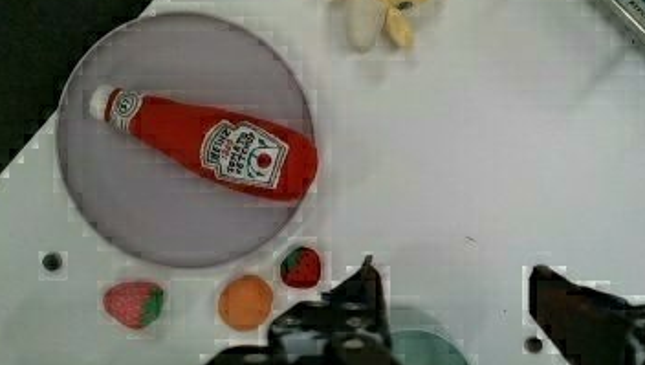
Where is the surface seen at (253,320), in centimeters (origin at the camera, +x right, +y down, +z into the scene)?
(-6.8, 13.6, 56.7)

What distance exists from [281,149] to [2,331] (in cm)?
34.4

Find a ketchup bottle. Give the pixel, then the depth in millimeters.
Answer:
[211, 145], 513 millimeters

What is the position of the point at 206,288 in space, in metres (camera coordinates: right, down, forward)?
(-0.116, 0.106, 0.577)

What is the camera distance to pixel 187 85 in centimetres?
57.0

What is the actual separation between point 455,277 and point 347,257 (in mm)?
110

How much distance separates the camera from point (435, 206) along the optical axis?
0.568 metres

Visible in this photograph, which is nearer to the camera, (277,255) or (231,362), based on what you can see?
(231,362)

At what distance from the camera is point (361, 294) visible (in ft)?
0.465

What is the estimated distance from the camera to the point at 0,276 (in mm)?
590

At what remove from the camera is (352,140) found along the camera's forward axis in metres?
0.572

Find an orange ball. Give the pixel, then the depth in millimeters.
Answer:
(246, 303), 567 millimeters

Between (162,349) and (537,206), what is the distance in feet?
1.319

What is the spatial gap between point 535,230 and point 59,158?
0.467 meters

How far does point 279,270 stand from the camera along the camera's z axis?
57.1cm

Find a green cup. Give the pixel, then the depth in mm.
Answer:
(427,358), 552 mm

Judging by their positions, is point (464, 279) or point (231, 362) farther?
point (464, 279)

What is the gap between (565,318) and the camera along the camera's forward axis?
0.150 m

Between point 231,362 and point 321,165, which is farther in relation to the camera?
point 321,165

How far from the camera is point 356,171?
57.2 centimetres

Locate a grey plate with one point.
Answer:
[107,193]
